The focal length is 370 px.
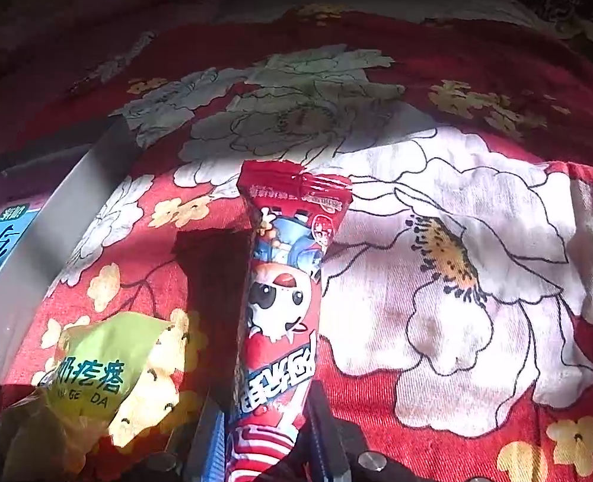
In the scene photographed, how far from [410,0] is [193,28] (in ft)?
1.640

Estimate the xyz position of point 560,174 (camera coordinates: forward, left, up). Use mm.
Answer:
(125, -113, 33)

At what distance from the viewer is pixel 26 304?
16.3 centimetres

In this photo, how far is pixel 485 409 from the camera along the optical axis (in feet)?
0.312

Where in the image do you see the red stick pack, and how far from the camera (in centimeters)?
[285,299], 10.0 centimeters

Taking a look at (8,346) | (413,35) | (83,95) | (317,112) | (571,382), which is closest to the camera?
(571,382)

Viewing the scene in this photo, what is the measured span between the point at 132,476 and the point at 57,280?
155 mm

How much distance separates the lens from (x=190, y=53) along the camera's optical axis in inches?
18.38

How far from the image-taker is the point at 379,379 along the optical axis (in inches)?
4.10

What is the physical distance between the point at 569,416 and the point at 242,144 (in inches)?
8.66

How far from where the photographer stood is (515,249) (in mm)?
118

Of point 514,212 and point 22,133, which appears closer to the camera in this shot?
point 514,212

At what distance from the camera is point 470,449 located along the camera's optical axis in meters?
0.088

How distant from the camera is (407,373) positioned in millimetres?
104

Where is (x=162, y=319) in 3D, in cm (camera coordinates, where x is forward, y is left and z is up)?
(13.2, 5.2, -3.0)

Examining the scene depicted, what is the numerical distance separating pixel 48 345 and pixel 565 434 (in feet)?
0.720

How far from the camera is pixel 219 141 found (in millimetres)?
235

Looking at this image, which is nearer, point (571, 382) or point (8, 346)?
point (571, 382)
